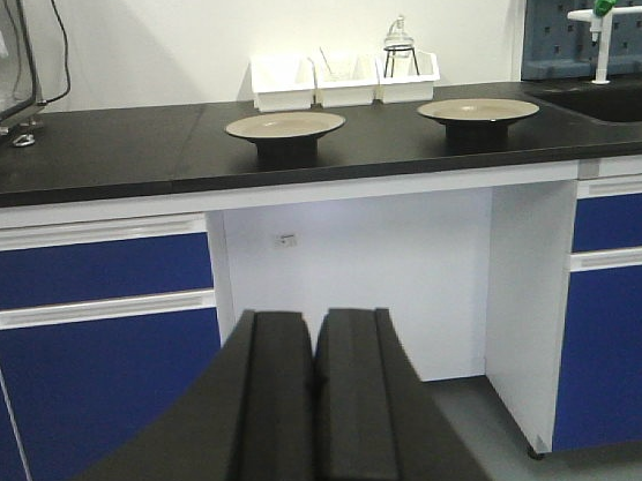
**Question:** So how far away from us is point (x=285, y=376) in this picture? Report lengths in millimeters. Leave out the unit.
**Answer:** 95

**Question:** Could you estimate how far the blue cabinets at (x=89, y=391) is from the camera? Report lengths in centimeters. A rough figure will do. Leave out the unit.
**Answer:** 107

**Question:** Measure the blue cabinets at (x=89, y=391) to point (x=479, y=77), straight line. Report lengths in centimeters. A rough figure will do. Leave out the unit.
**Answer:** 131

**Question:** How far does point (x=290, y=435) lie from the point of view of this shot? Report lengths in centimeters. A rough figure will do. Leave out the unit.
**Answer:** 8

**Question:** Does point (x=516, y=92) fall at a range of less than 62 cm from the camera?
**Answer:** no

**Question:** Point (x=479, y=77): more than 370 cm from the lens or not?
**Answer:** no

